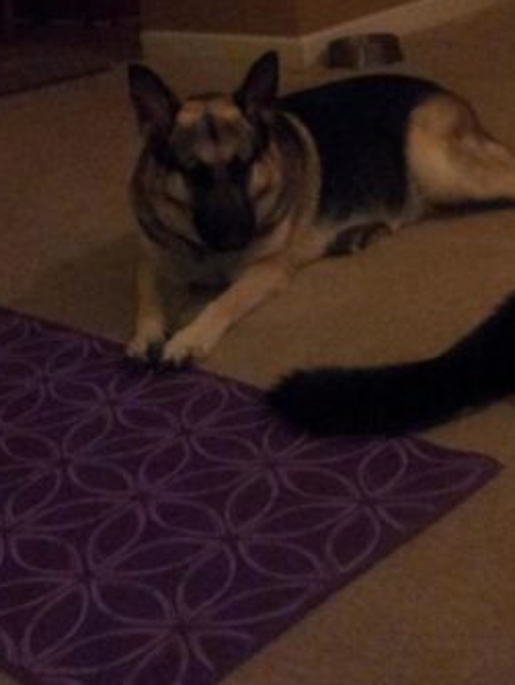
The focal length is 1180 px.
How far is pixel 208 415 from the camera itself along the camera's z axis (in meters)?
1.70

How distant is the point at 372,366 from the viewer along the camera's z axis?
5.64 feet

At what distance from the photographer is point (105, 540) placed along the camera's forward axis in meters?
1.42

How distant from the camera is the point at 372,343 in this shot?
1.85m

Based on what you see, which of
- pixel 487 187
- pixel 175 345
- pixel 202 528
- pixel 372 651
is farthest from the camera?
pixel 487 187

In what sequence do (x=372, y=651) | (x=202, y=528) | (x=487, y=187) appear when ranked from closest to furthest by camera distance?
(x=372, y=651) < (x=202, y=528) < (x=487, y=187)

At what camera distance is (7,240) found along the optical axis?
264 centimetres

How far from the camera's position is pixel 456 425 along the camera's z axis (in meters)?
1.57

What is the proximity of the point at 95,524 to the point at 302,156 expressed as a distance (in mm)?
1027

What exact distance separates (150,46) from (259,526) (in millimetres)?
3386

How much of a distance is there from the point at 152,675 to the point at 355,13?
3307 millimetres

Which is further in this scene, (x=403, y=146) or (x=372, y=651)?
(x=403, y=146)

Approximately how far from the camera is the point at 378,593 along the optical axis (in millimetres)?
1251

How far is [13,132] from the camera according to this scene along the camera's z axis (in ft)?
12.1

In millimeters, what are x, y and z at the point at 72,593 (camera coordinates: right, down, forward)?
(-206, 281, 1328)

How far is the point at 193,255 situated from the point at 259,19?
7.05 feet

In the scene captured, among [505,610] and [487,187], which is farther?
[487,187]

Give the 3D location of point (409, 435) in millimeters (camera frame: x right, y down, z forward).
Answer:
(200, 123, 1551)

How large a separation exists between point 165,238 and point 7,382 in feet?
1.31

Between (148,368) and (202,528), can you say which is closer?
(202,528)

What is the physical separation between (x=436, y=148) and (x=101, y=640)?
4.60 ft

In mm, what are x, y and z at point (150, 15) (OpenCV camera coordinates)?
(-399, -1226, 4430)

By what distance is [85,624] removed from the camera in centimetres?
127
